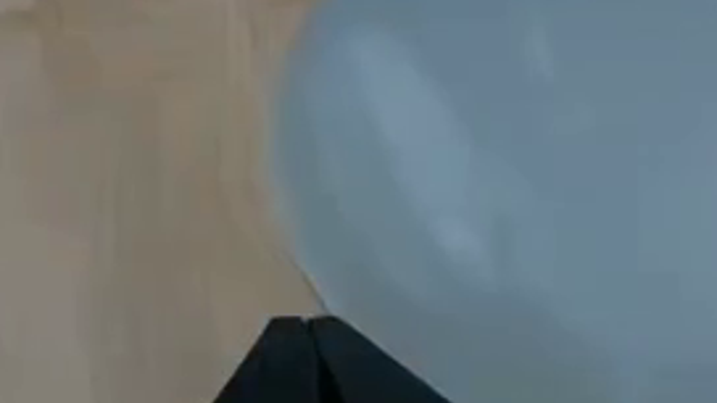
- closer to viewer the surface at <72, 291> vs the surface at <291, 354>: the surface at <291, 354>
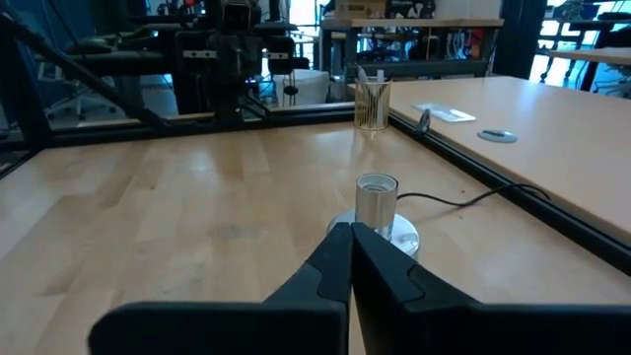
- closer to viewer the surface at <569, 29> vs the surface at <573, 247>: the surface at <573, 247>
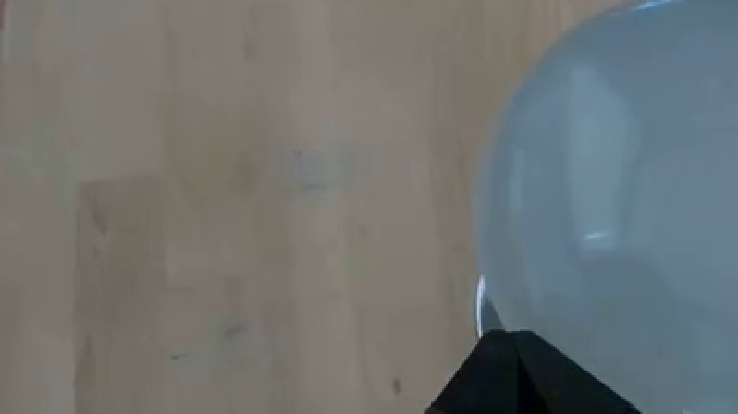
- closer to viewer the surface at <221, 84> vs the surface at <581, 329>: the surface at <581, 329>
